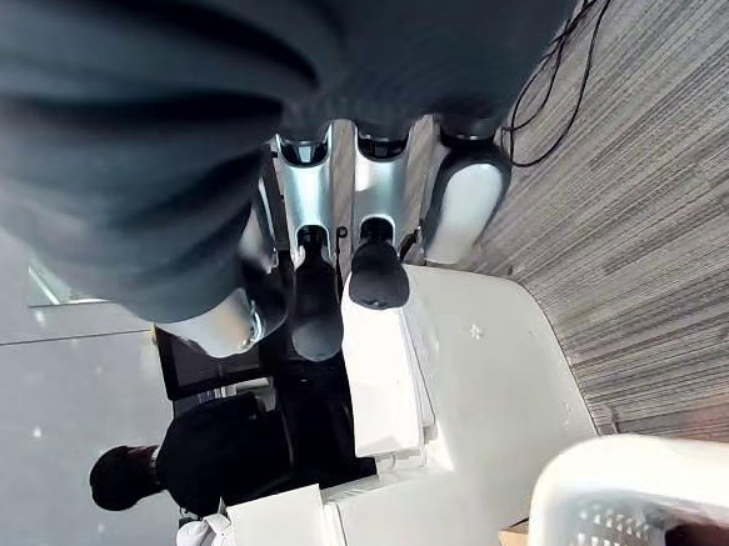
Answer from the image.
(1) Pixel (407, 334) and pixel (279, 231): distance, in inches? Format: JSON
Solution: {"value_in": 24.6}
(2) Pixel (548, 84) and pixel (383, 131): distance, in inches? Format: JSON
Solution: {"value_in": 34.2}
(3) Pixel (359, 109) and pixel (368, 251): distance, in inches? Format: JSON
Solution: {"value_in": 2.4}
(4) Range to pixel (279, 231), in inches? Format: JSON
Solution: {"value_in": 4.8}
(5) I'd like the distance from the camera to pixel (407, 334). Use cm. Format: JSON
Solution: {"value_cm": 72.2}
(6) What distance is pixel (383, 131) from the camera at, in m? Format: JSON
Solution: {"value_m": 0.097}
